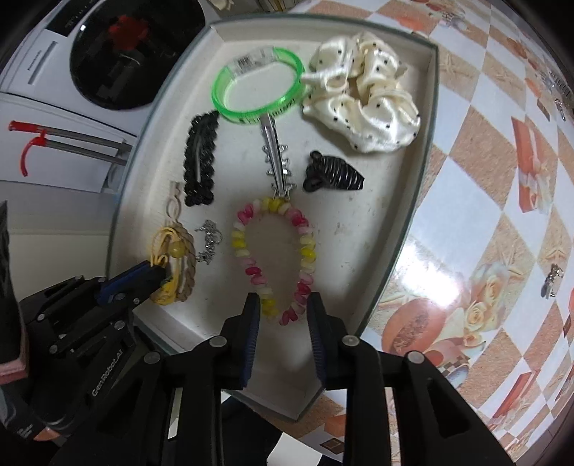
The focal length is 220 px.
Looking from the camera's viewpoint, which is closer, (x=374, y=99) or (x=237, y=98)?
(x=374, y=99)

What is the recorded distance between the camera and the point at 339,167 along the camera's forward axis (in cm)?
12.2

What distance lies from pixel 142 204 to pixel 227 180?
9.9 cm

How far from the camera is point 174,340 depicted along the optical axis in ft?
0.51

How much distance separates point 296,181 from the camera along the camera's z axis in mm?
141

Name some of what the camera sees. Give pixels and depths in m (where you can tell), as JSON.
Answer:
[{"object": "white tray", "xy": [403, 229], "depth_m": 0.098}, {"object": "black beaded clip", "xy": [201, 158], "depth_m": 0.154}, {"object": "green bangle", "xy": [257, 90]}, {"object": "cream scrunchie", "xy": [362, 100], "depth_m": 0.109}, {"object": "silver clip", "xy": [274, 158], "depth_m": 0.140}]

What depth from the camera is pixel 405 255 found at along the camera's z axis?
0.419 ft

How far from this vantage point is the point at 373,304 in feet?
0.33

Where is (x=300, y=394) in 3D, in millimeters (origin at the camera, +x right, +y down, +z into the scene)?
(15, 116, 142)

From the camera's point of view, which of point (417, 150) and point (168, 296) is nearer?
point (417, 150)

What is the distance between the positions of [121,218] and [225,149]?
115 mm

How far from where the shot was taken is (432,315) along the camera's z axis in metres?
0.12

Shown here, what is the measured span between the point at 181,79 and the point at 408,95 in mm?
192

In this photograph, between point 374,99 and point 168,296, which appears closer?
point 374,99

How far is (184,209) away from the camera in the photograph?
6.59 inches

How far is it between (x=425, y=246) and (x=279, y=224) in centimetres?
10.0

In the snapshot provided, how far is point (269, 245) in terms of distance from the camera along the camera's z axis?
14.8 cm

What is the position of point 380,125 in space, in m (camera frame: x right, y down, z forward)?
(0.055, -0.066, 0.100)
